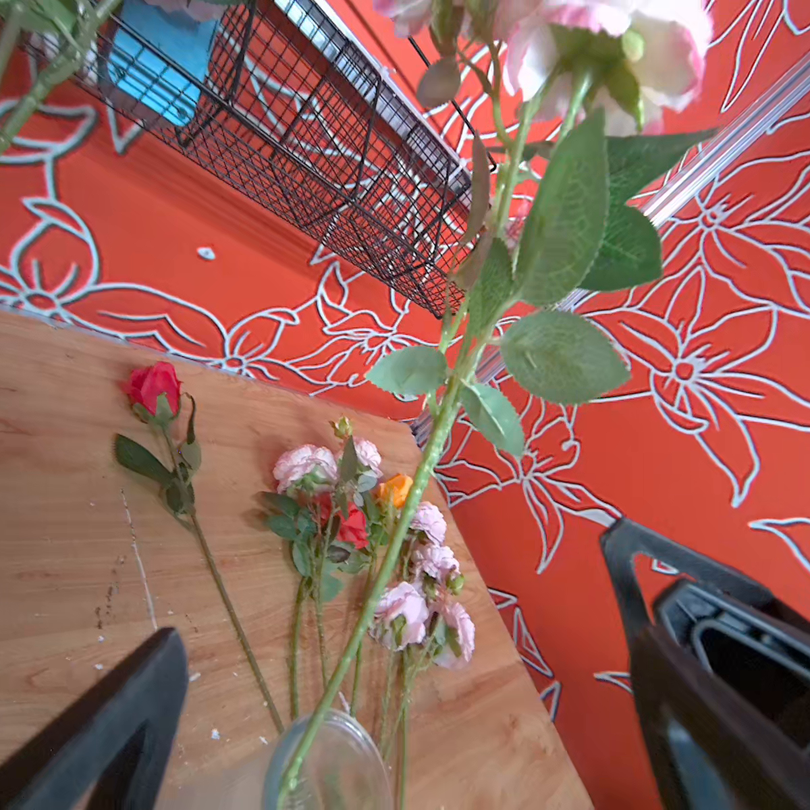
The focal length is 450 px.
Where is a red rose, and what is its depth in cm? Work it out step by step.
Position in the image: (153, 383)
Opposite edges: (146, 368), (162, 417)
Size in the image = sqrt((162 - 146)**2 + (417 - 368)**2) = 52 px
Real size ~ 5.0 cm
Distance from the camera = focal length * real size / size in the image = 450 * 5.0 / 52 = 43.3 cm
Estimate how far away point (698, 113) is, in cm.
68.7
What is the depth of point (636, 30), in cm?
14.6
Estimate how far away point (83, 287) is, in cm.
49.9
